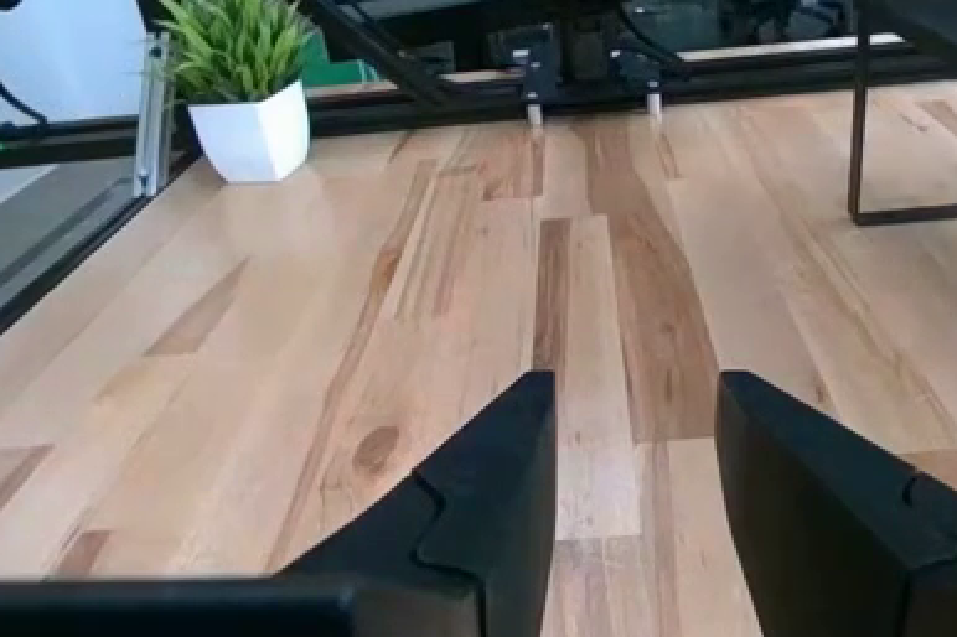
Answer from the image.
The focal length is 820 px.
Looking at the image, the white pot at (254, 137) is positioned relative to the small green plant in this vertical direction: down.
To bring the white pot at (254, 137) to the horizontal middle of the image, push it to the right.
